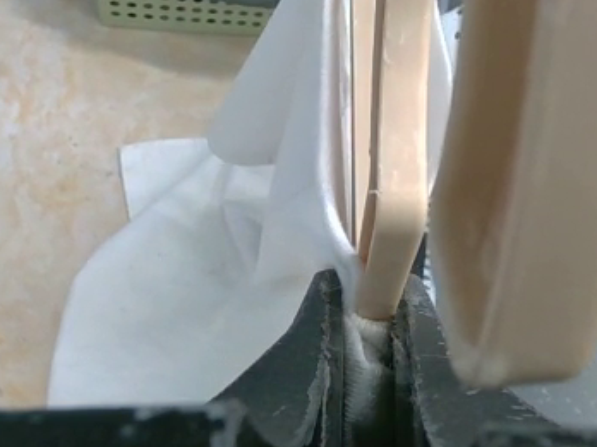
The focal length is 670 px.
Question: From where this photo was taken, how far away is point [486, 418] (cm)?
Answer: about 7.5 cm

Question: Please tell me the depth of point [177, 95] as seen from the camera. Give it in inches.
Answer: about 25.9 in

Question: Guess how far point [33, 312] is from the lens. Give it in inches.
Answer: about 21.8 in

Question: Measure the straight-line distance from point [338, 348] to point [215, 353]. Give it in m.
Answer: about 0.480 m

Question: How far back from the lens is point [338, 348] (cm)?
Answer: about 10.2 cm

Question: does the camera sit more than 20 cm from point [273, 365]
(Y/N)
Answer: N

